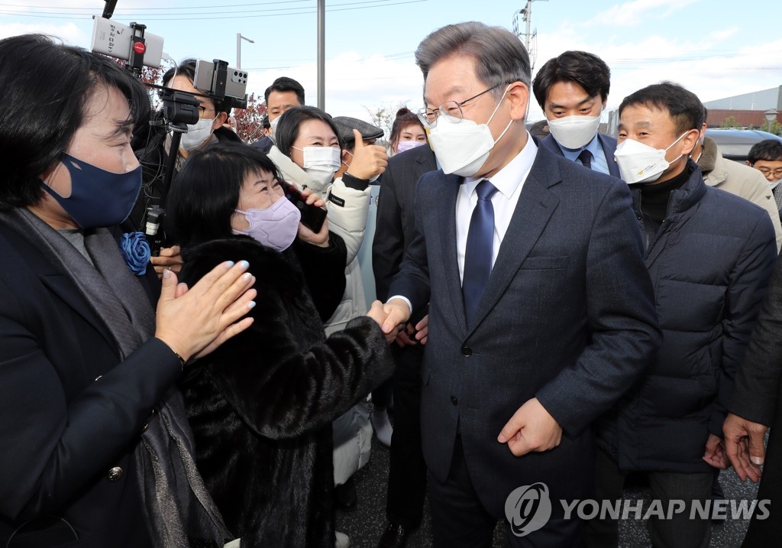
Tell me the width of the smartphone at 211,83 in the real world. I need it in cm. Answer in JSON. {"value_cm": 7.9}
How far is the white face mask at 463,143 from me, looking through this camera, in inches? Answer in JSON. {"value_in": 44.3}
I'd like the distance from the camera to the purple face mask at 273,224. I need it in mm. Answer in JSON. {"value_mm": 1237}
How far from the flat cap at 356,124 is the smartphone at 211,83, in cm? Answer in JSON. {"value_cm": 48.8}
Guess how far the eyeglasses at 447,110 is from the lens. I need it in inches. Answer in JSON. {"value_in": 45.1}
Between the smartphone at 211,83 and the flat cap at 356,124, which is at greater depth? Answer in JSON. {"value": "flat cap"}
